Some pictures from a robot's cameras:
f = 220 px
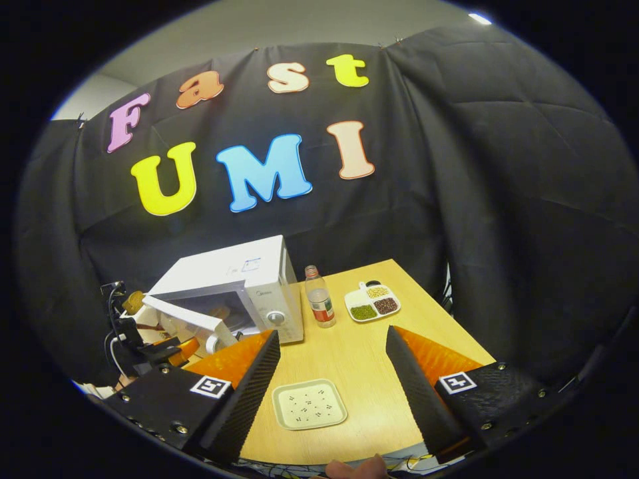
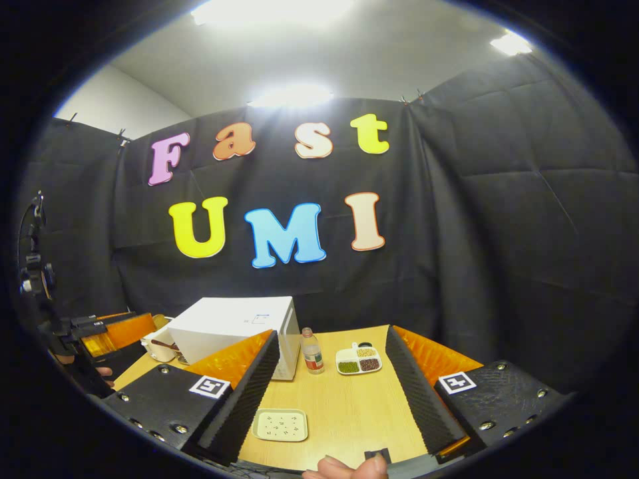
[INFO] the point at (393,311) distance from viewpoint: 0.915 m
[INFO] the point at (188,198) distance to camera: 0.894 m
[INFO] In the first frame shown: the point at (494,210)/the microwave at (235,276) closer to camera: The microwave at (235,276)
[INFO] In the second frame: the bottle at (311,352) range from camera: 0.555 m
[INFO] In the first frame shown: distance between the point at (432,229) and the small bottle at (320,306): 0.645 m
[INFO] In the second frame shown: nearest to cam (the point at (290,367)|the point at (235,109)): The point at (290,367)
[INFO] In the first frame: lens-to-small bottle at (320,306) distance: 0.523 m
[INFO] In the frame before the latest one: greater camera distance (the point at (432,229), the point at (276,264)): The point at (432,229)
